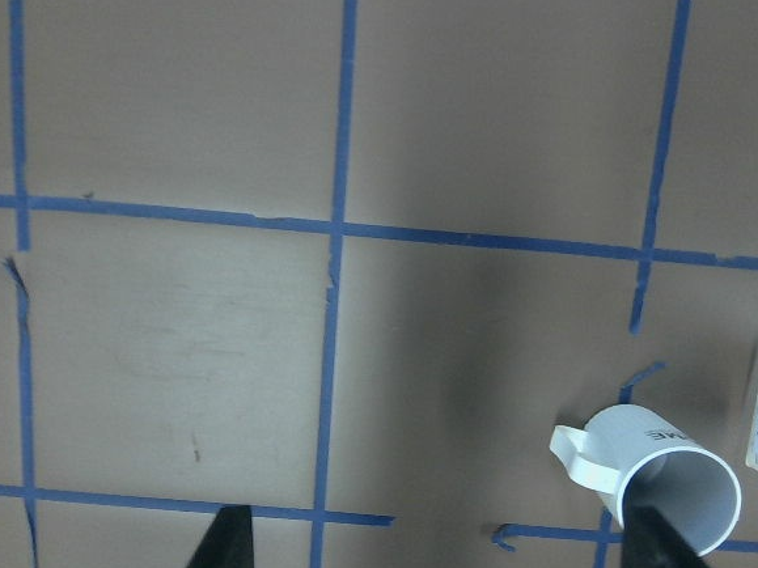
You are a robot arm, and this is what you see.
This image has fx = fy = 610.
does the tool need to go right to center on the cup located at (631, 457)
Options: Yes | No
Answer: Yes
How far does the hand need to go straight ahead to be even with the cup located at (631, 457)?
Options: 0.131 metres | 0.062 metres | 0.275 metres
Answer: 0.275 metres
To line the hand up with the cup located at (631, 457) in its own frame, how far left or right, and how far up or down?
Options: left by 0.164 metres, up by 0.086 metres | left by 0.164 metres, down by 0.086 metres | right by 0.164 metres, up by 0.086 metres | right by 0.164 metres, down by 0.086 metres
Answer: right by 0.164 metres, down by 0.086 metres
